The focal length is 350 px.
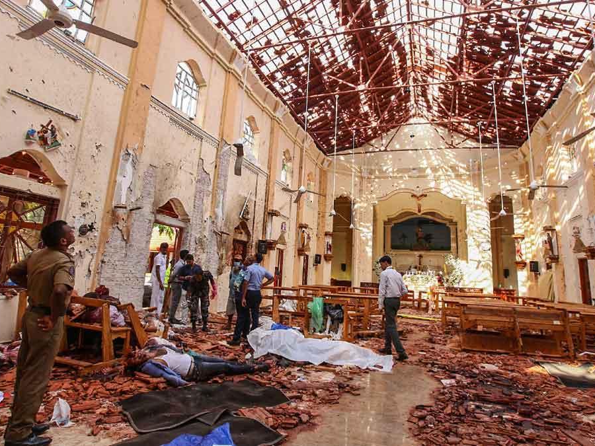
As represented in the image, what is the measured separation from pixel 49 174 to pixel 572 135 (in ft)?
49.6

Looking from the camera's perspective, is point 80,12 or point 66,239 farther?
point 80,12

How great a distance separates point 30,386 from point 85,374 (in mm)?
1710

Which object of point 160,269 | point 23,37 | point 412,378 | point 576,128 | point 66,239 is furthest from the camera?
point 576,128

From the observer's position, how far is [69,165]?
6.22 meters

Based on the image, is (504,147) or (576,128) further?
(504,147)

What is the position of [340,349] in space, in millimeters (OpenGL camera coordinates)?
(676, -1994, -5488)

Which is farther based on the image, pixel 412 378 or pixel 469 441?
pixel 412 378

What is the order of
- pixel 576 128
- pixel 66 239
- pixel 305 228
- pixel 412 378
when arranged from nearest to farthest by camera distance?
pixel 66 239
pixel 412 378
pixel 576 128
pixel 305 228

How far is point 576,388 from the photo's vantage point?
14.9 ft

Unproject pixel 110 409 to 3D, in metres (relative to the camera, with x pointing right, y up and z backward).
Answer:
(-1.71, -1.71, -3.21)

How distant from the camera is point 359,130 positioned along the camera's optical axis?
18736 millimetres

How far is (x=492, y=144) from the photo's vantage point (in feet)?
59.2

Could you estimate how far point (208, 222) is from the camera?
1004 centimetres

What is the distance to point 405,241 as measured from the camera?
899 inches

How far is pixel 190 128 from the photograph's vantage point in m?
9.27

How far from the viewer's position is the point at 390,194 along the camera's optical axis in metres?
19.3

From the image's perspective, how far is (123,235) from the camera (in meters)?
7.24

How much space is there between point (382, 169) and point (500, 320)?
14.2m

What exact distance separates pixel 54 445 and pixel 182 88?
28.3ft

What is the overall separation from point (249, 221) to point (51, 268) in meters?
9.72

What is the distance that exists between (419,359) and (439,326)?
475 centimetres

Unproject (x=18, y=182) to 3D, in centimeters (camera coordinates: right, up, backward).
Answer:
(-443, 64, -560)
